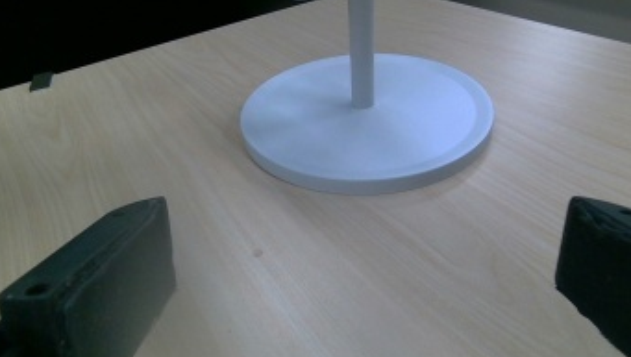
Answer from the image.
Which of these is closer to the viewer: the spot at (145, 171) or the spot at (446, 293)? Answer in JSON.
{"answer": "spot at (446, 293)"}
Say how far the spot at (137, 180) is from the spot at (274, 215). (in millimeters) Answer in JSON.
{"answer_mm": 118}
How far from the camera would you say the spot at (528, 123) is, in millimeters? Answer in JSON.
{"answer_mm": 316}
